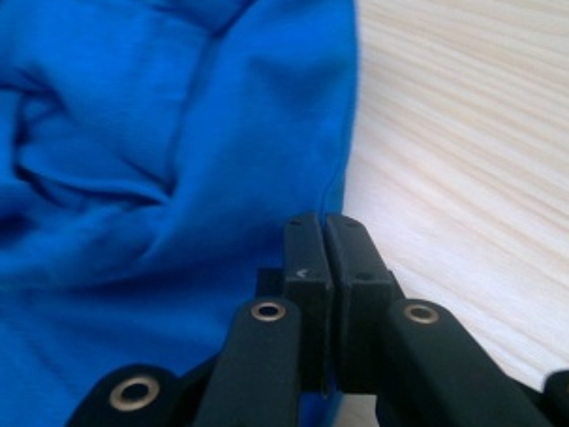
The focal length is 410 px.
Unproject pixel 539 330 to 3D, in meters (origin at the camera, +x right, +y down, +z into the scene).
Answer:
(0.067, 0.031, 0.108)

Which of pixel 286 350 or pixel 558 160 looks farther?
pixel 558 160

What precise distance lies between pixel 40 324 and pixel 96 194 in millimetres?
36

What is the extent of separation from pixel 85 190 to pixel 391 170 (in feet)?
0.301

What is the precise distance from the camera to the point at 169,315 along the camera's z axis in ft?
0.296

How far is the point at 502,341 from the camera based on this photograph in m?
0.107

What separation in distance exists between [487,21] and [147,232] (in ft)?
0.532

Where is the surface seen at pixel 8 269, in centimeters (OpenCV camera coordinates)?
(-6.3, 1.3, 9.2)

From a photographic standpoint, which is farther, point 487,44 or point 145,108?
point 487,44

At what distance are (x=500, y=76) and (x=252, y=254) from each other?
0.401 ft

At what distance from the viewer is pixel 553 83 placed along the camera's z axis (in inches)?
6.01

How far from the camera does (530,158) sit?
0.136m

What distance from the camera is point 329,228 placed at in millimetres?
90

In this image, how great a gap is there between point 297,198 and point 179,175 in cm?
3.1

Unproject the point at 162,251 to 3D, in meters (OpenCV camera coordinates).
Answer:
(-0.028, 0.009, 0.094)

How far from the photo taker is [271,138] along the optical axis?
11.6 centimetres

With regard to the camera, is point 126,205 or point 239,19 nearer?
point 126,205

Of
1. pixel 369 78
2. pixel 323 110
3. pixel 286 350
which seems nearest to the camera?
pixel 286 350

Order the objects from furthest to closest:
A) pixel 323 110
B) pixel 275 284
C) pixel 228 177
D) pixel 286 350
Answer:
pixel 323 110 > pixel 228 177 > pixel 275 284 > pixel 286 350

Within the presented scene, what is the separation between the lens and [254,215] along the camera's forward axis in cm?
10.0

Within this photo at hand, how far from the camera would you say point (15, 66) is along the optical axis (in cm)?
13.9

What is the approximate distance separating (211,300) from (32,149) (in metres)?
0.074

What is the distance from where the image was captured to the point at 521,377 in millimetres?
102
